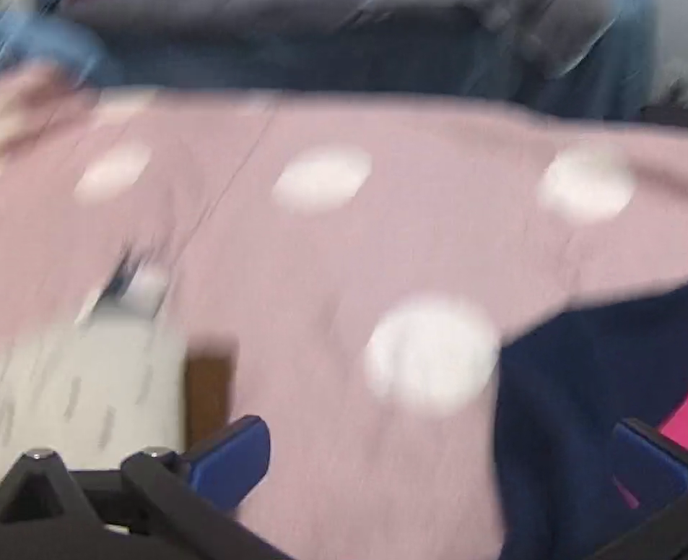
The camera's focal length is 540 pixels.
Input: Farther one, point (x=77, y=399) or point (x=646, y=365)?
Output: point (x=646, y=365)
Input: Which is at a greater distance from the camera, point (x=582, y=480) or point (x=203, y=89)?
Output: point (x=203, y=89)
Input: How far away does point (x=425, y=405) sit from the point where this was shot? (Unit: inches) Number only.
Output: 9.9
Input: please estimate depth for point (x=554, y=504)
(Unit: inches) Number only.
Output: 7.6
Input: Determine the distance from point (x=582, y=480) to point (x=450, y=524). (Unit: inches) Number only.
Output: 2.3
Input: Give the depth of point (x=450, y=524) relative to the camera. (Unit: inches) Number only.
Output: 8.0
